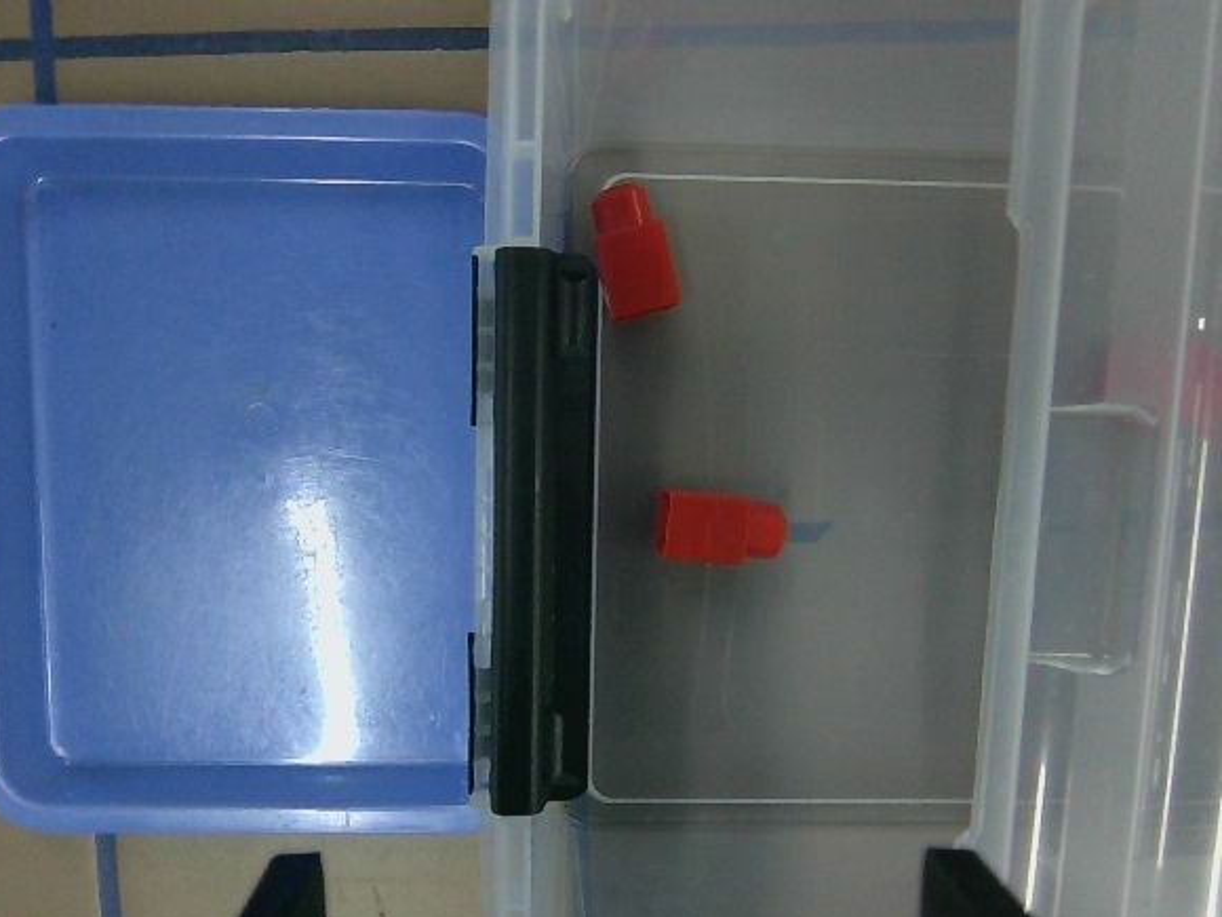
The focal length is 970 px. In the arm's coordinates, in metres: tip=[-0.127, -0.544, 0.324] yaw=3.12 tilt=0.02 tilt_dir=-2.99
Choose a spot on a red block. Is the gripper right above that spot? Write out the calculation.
Red block: at (713, 528)
Spot straight below the gripper: (580, 637)
Error right in the image ≈ 0.068 m
Error up in the image ≈ 0.019 m
Image right, in the arm's axes = (cos(yaw), sin(yaw)) = (cos(3.12), sin(3.12)) = (-1.000, 0.022)
Image up, in the arm's axes = (-sin(yaw), cos(yaw)) = (-0.022, -1.000)
Move = error right × image right + error up × image up = 0.068 × (-1.000, 0.022) + 0.019 × (-0.022, -1.000) = (-0.068, -0.018) m
Goal = tip + move = (-0.127, -0.544) + (-0.068, -0.018) = (-0.195, -0.562) m
Length of the move = √((-0.068)² + (-0.018)²) = 0.070 m
Lined up (within 0.02 m)? 0.070 ≥ 0.02, so no
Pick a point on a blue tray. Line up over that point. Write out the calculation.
Blue tray: at (207, 304)
Spot straight below the gripper: (580, 637)
Error right in the image ≈ -0.168 m
Error up in the image ≈ 0.125 m
Image right, in the arm's axes = (cos(yaw), sin(yaw)) = (cos(3.12), sin(3.12)) = (-1.000, 0.022)
Image up, in the arm's axes = (-sin(yaw), cos(yaw)) = (-0.022, -1.000)
Move = error right × image right + error up × image up = -0.168 × (-1.000, 0.022) + 0.125 × (-0.022, -1.000) = (0.165, -0.129) m
Goal = tip + move = (-0.127, -0.544) + (0.165, -0.129) = (0.038, -0.673) m
Length of the move = √(0.165² + (-0.129)²) = 0.209 m
Already lined up (within 0.02 m)? 0.209 ≥ 0.02, so no
